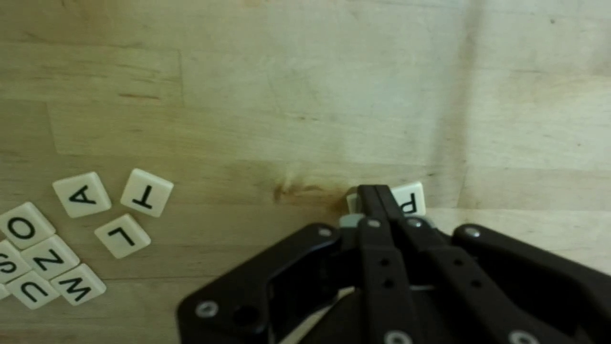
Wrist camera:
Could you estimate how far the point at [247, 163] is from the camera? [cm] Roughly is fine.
16 cm
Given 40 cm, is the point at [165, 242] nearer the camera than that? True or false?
True
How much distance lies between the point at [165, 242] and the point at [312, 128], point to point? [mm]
93 mm
